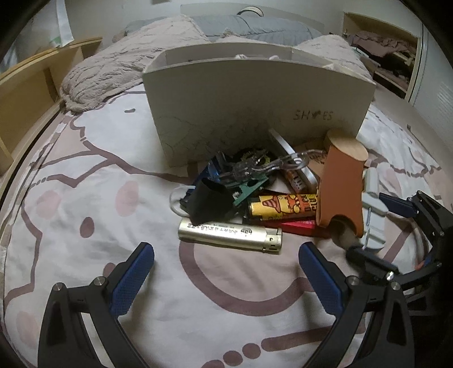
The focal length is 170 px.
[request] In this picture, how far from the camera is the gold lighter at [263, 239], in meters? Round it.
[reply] 0.12 meters.
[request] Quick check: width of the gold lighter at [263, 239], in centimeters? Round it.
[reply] 2 centimeters.
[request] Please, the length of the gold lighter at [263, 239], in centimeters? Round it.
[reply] 8 centimeters.
